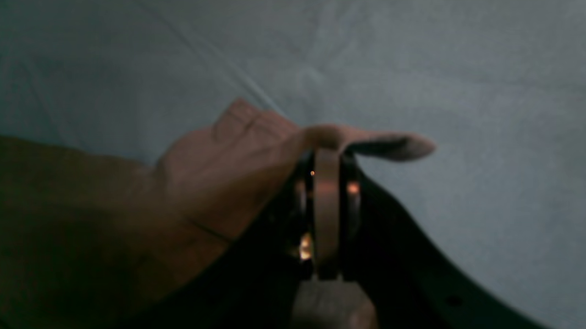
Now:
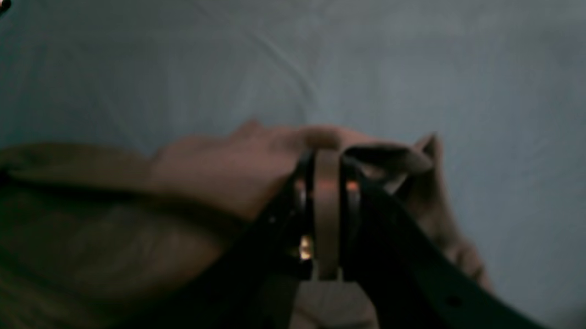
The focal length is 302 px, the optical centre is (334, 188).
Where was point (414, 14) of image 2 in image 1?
[423, 92]
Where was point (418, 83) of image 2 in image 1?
[422, 172]
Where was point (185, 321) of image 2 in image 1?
on the gripper
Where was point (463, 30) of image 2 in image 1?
[472, 119]
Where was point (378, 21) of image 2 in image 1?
[383, 94]
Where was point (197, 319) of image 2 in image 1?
on the gripper
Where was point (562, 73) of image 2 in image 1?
[565, 182]
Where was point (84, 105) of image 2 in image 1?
[39, 138]
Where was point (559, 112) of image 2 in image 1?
[558, 223]
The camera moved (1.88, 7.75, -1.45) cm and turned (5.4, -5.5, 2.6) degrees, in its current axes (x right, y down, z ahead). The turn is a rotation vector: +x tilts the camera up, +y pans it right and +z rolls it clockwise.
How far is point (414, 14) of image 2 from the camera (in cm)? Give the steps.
Match in image 1: (423, 92)
Lens distortion: small
Corrected for the turn = (423, 92) rotated by (-5.4, 5.5, -2.6) degrees = (449, 115)
Parallax in y = 115 - 14 = 101 px
Pixels from centre = 115 - 188 = -73 px
Depth = (focal length * move down - pixels from centre * move ahead) / parallax = (302 * 7.75 - (-73) * (-1.45)) / 101 = (2340.5 - 105.85) / 101 = 2234.65 / 101 = 22.1 cm
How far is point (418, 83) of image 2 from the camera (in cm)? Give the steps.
Match in image 1: (422, 172)
Lens distortion: small
Corrected for the turn = (422, 172) rotated by (-5.4, 5.5, -2.6) degrees = (454, 196)
Parallax in y = 196 - 83 = 113 px
Pixels from centre = 196 - 188 = 8 px
Depth = (focal length * move down - pixels from centre * move ahead) / parallax = (302 * 7.75 - 8 * (-1.45)) / 113 = (2340.5 - (-11.6)) / 113 = 2352.1 / 113 = 20.8 cm
